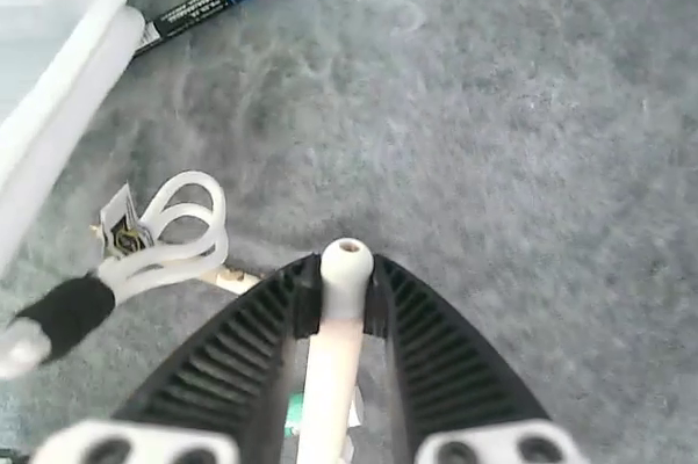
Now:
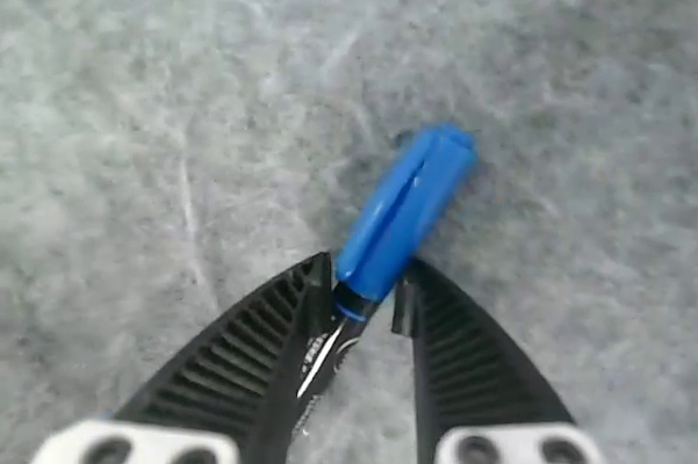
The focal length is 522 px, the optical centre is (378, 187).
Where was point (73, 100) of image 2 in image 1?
out of view
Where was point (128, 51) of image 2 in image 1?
out of view
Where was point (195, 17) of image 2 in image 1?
out of view
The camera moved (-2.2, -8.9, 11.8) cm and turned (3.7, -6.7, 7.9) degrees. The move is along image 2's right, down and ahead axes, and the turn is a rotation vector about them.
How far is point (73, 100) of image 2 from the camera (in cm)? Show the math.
In image 1: out of view, so can't triangulate
Estimated depth ≈ 12.5 cm
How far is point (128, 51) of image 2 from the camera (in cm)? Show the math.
In image 1: out of view, so can't triangulate
Estimated depth ≈ 12.1 cm
